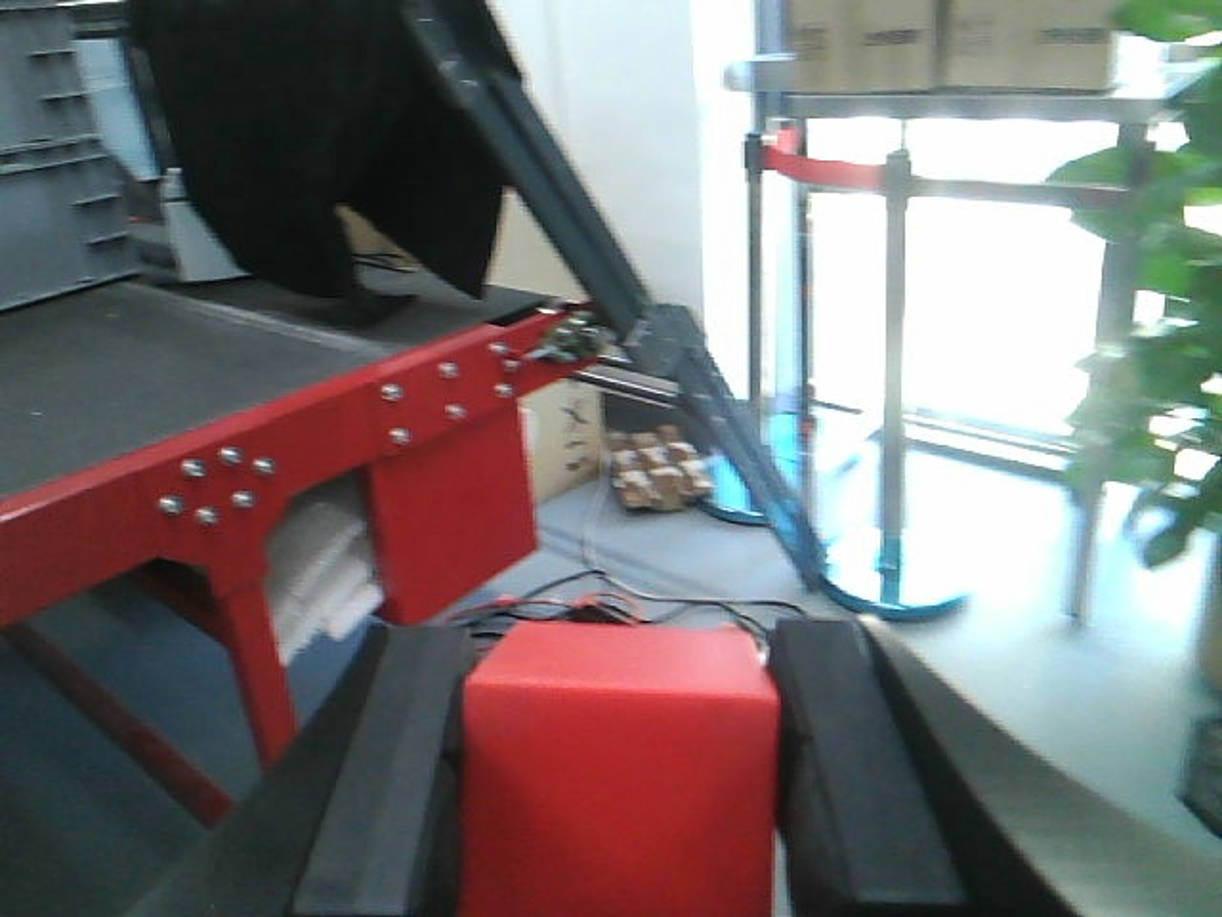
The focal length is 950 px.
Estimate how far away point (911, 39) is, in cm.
155.2
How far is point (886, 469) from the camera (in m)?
1.814
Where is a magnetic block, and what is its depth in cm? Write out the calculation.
Location: (621, 744)
Edges: (465, 768), (774, 774)
Apparent span = sqrt((774 - 465)**2 + (774 - 768)**2) = 309 px
Real span ~ 3.1 cm
Depth = focal length * real span / apparent span = 950 * 3.1 / 309 = 9.5 cm
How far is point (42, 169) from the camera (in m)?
1.327
